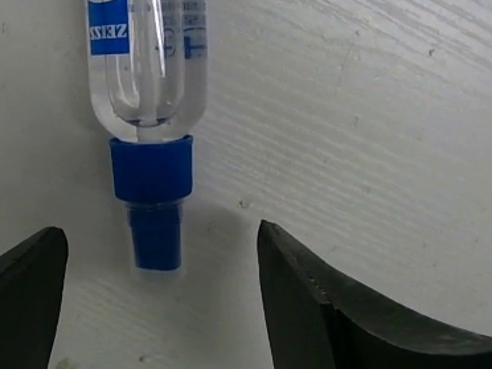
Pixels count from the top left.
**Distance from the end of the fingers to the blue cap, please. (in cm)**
2

